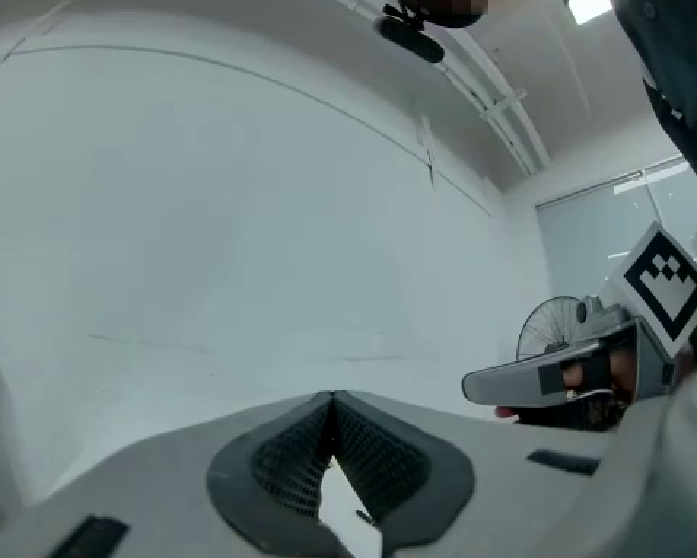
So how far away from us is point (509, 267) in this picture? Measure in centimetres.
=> 182.7 centimetres
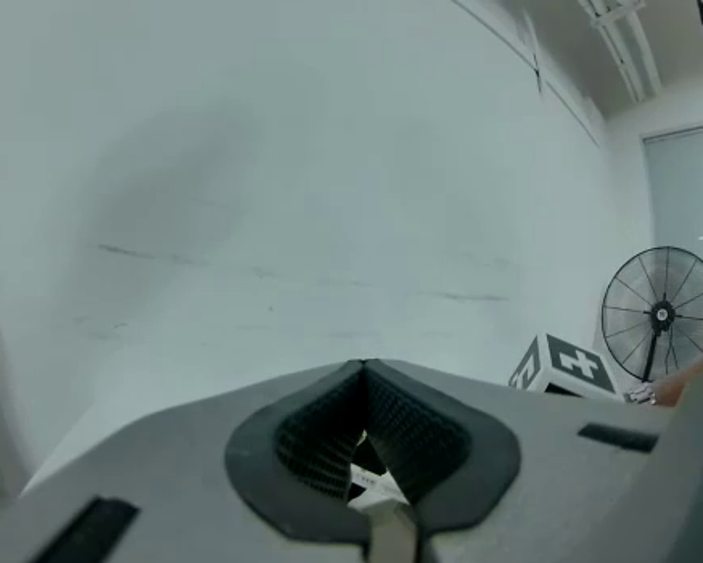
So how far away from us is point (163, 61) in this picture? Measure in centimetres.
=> 29.5 centimetres
